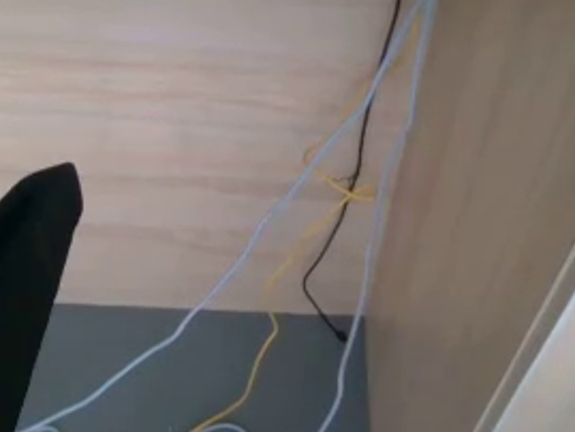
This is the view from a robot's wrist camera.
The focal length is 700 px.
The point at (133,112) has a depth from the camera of 1.03 metres.
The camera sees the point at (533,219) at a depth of 0.51 metres.
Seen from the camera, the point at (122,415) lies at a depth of 1.22 metres.
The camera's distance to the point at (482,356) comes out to 0.61 metres.
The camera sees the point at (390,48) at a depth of 0.90 metres.
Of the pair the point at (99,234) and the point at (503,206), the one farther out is the point at (99,234).
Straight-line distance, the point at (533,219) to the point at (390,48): 0.45 metres.
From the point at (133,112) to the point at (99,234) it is 0.28 metres.
